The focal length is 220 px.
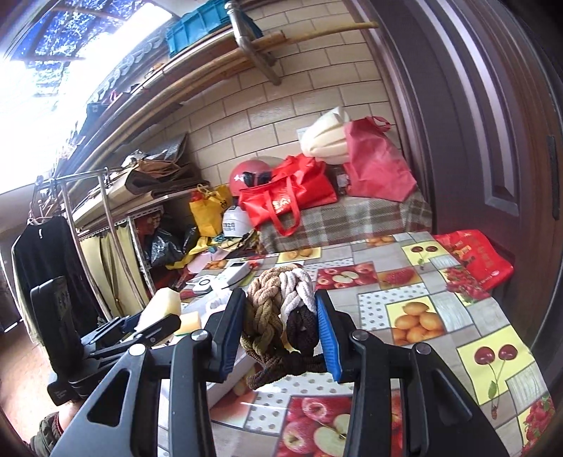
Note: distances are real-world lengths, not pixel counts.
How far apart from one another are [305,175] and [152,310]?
29.08 inches

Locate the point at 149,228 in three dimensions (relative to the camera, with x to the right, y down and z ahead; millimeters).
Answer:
(-801, -62, 1176)

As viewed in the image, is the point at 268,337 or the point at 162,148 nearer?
the point at 268,337

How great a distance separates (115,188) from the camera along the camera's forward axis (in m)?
0.79

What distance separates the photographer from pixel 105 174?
2.615 feet

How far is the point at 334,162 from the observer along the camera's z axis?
0.90 metres

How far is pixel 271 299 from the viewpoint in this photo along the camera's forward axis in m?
0.11

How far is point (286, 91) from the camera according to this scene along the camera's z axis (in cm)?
100.8

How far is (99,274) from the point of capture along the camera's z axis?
1272 mm

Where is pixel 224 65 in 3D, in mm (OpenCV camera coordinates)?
(-233, -740, 688)

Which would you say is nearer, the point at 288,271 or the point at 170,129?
the point at 288,271

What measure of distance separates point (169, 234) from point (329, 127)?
3.300ft

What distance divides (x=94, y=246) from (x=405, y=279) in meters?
1.89

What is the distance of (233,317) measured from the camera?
9.1cm

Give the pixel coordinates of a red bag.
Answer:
[471,260]

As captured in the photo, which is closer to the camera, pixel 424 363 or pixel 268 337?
pixel 424 363

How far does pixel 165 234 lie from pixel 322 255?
0.92m

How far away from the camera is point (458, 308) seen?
285mm
